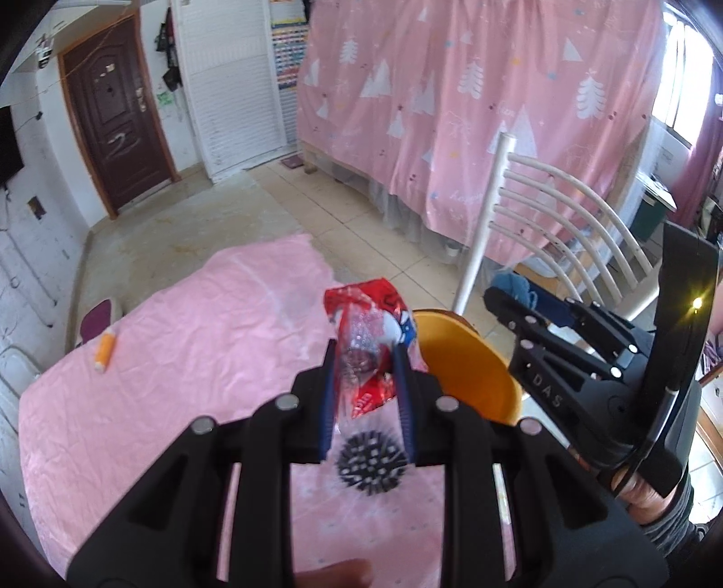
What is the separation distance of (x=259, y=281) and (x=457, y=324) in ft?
0.890

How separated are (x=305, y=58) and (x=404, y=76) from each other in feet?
2.911

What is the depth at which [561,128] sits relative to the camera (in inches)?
27.09

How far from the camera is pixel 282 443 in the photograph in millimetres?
63

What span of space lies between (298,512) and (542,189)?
0.515 m

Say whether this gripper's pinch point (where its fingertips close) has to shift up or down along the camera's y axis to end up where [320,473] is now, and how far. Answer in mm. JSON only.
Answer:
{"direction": "down", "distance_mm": 98}

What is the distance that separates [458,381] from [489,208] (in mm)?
318

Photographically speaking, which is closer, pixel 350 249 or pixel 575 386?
pixel 575 386

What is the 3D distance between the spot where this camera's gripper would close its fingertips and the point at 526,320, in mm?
96

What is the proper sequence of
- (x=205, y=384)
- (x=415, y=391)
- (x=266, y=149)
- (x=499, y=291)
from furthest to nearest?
(x=266, y=149)
(x=205, y=384)
(x=499, y=291)
(x=415, y=391)

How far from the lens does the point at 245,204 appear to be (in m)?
1.824

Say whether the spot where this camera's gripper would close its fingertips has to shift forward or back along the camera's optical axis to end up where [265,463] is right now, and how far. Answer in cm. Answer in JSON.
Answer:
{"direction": "back", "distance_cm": 7.7}

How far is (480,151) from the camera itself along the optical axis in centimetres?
96.3

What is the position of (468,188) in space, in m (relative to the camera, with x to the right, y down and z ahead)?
(0.429, -0.405, 1.054)

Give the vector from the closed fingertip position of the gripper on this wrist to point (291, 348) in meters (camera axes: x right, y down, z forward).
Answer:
(-0.065, 0.020, 0.105)

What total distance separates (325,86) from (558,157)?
1387 mm

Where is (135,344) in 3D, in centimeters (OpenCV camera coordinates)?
(-26.4, 6.8, 23.3)

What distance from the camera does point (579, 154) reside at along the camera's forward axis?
65.5cm

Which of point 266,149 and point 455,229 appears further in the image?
point 266,149

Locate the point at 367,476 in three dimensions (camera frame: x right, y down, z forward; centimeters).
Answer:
(0.1, 13.3, 16.2)

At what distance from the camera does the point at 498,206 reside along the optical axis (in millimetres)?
462

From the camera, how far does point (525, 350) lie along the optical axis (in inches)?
4.61

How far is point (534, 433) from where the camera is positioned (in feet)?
0.198

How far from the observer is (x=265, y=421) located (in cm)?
6.8

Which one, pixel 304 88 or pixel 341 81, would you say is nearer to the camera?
pixel 341 81

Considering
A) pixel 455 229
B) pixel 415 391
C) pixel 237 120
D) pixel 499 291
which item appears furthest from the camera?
pixel 237 120

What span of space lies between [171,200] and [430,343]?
2.579 m
